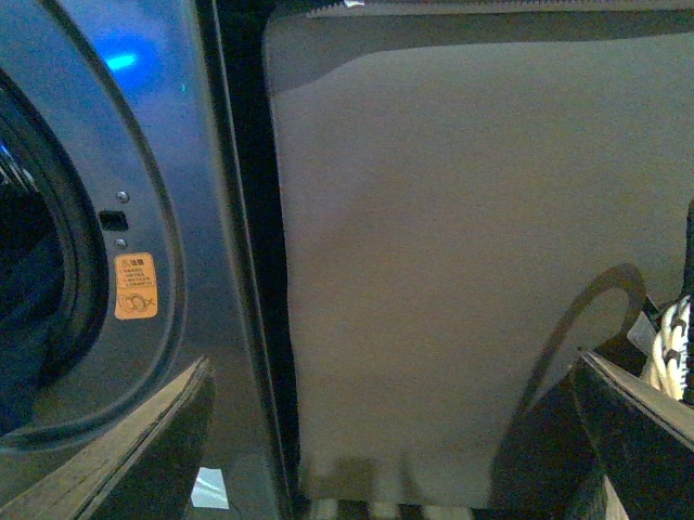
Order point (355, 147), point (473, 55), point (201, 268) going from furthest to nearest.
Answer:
point (201, 268) > point (355, 147) > point (473, 55)

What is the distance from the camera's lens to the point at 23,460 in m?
0.46

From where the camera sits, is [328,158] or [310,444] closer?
[328,158]

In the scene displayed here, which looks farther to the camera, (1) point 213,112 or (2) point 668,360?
(1) point 213,112

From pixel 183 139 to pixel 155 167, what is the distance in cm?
3.1

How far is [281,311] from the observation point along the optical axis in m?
0.39

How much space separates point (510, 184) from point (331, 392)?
25.3 cm

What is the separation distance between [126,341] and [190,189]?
17.0cm

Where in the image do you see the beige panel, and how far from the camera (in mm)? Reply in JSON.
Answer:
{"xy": [434, 271], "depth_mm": 340}

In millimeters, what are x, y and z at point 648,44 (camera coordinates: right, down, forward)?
(179, -131, 254)

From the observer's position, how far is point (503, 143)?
285 mm

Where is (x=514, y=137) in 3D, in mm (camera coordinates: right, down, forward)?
(110, -84, 282)

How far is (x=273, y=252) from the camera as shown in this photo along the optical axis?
0.36 meters

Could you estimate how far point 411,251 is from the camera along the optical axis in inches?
13.08

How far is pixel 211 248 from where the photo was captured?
31.8 cm

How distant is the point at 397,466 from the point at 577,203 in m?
0.33

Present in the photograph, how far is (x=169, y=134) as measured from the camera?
27.6 centimetres

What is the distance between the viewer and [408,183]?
303 millimetres
